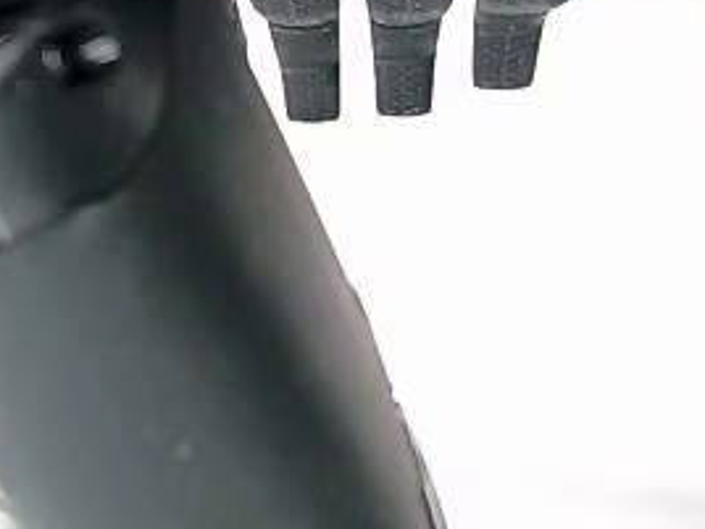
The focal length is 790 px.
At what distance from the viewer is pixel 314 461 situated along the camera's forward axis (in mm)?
82

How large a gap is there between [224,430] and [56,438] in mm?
15

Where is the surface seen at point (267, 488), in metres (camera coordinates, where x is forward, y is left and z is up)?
(0.079, 0.009, -0.022)

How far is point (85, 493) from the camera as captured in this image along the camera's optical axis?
0.073 metres

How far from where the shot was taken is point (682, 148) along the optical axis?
68.2 cm

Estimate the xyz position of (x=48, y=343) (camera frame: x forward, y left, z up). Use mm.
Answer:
(63, 25, -6)

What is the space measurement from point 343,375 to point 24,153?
41 mm

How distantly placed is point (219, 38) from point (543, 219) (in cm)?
73.8

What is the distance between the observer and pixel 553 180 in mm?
766

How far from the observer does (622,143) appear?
71.6 centimetres

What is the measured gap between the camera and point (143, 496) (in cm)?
7.5

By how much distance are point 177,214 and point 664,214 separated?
2.289 ft

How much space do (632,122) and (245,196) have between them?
2.286 ft

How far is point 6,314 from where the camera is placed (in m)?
0.061

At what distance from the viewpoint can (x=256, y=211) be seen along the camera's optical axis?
0.071 m

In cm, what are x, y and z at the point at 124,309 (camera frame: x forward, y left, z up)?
(6.4, 1.9, -0.4)

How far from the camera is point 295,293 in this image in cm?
7.6
